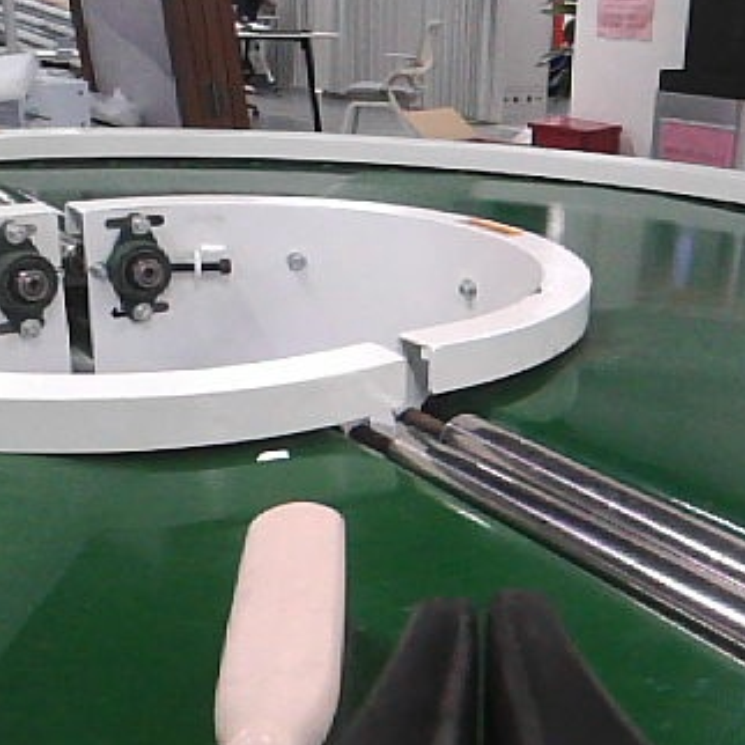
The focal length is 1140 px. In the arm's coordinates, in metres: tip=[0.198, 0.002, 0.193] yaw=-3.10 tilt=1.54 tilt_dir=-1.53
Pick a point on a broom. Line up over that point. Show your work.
Broom: pixel (276, 651)
Where the gripper would land: below the image
Gap right in the image ≈ -0.051 m
Gap up in the image ≈ 0.195 m
Image right, in the arm's axes = (cos(yaw), sin(yaw)) = (cos(-3.10), sin(-3.10)) = (-0.999, -0.042)
Image up, in the arm's axes = (-sin(yaw), cos(yaw)) = (0.042, -0.999)
Move = gap right * image right + gap up * image up = -0.051 * (-0.999, -0.042) + 0.195 * (0.042, -0.999) = (0.059, -0.193) m
New position = tip + move = (0.198, 0.002) + (0.059, -0.193) = (0.257, -0.191) m
Distance to move = sqrt(0.059^2 + (-0.193)^2) = 0.202 m
Lined up already (within 0.02 m)? 0.202 >= 0.02, so no
